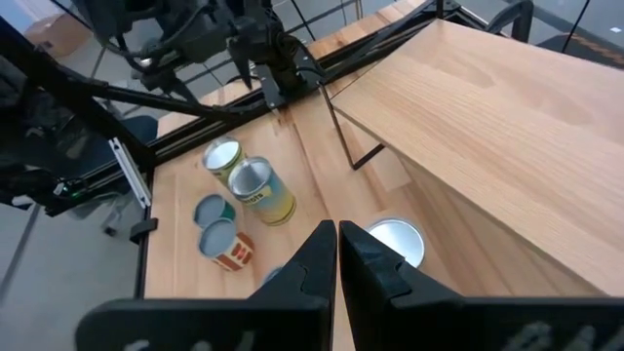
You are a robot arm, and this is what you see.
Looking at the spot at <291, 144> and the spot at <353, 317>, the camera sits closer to the spot at <353, 317>.
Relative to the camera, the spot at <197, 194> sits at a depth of 61.4 cm.
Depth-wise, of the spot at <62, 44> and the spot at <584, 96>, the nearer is the spot at <584, 96>.
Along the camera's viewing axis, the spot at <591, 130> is 27.3 cm out.
